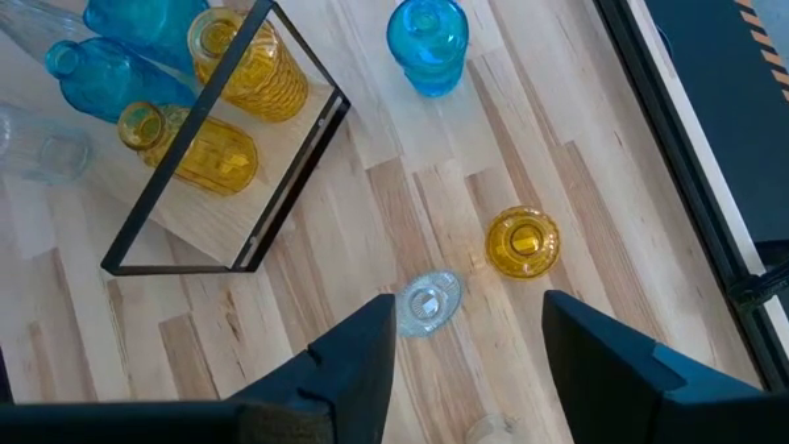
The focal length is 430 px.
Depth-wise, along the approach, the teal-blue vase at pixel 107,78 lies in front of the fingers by 26 centimeters.
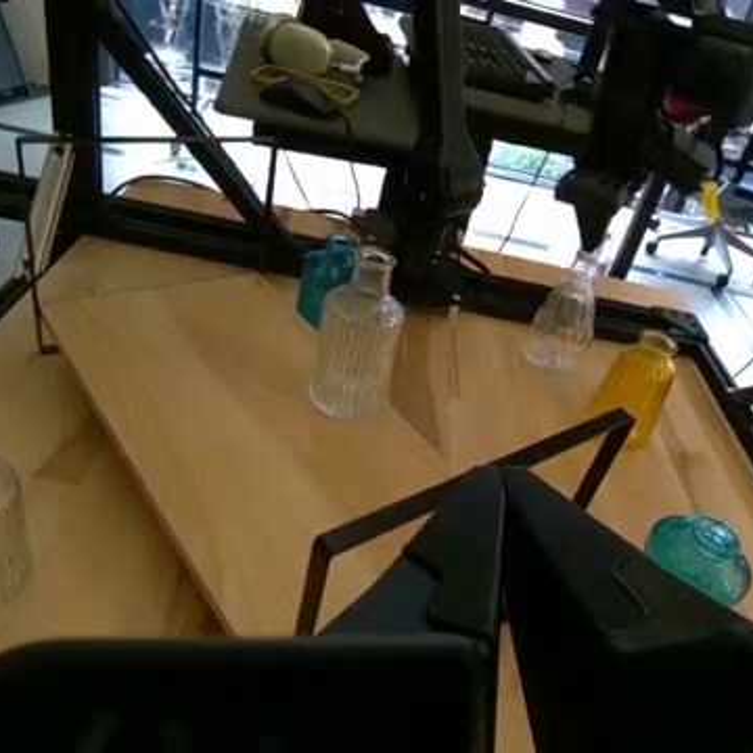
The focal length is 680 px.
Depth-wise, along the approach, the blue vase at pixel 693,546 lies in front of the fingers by 27 centimeters.
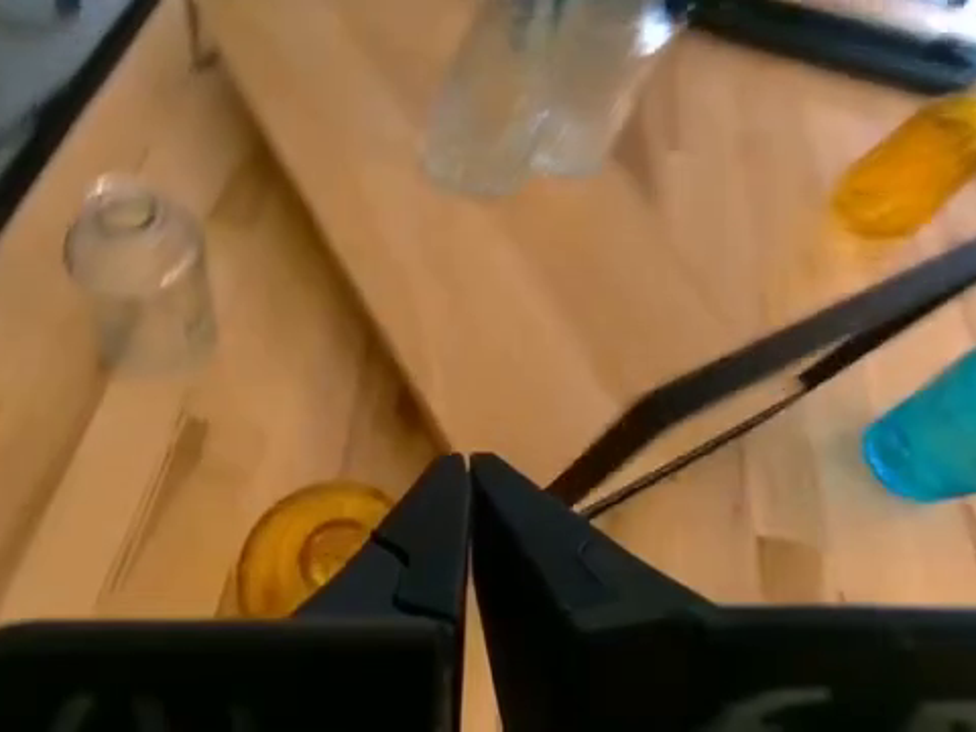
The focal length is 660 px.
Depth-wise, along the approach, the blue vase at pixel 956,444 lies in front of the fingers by 21 centimeters.
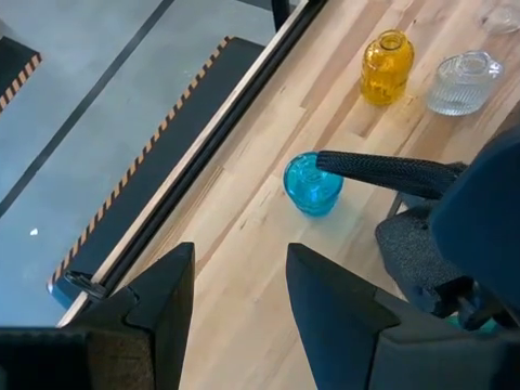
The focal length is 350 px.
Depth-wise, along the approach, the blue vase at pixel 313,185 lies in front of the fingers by 29 centimeters.
